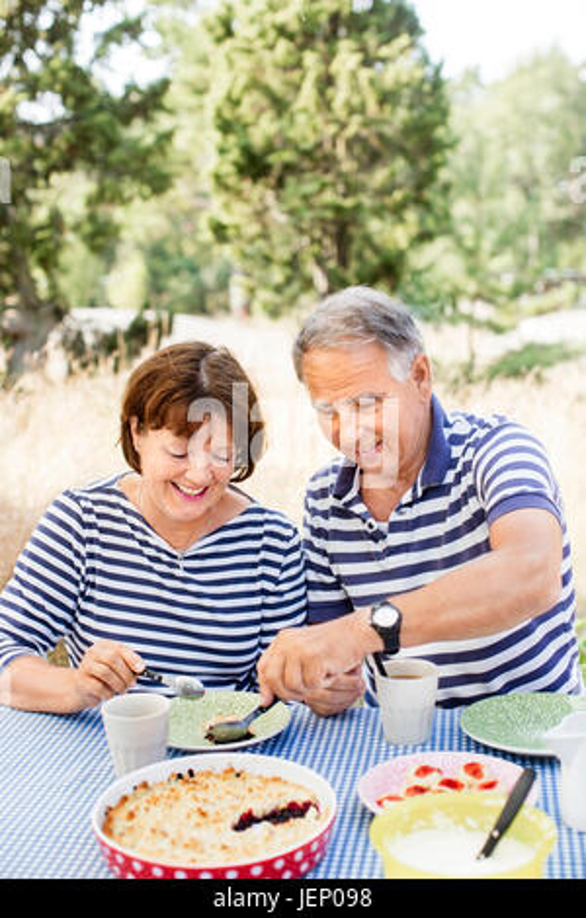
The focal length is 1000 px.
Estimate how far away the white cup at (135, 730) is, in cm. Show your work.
Edge pixels: (126, 693), (126, 774)
True size: about 11.2 cm
Size in the image = 774 - 693 = 81 px
Depth = focal length * true size / size in the image = 1000 * 11.2 / 81 = 138.3 cm
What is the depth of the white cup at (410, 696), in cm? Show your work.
Edge pixels: (406, 657), (406, 746)
True size: about 13.2 cm
Size in the image = 746 - 657 = 89 px
Depth = focal length * true size / size in the image = 1000 * 13.2 / 89 = 148.3 cm
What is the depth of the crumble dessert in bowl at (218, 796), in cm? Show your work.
Edge pixels: (92, 816), (335, 816)
True size: about 28.5 cm
Size in the image = 335 - 92 = 243 px
Depth = focal length * true size / size in the image = 1000 * 28.5 / 243 = 117.3 cm
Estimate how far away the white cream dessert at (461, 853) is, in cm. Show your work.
Edge pixels: (388, 847), (534, 854)
True size: about 15.1 cm
Size in the image = sqrt((534 - 388)^2 + (854 - 847)^2) = 146 px
Depth = focal length * true size / size in the image = 1000 * 15.1 / 146 = 103.4 cm
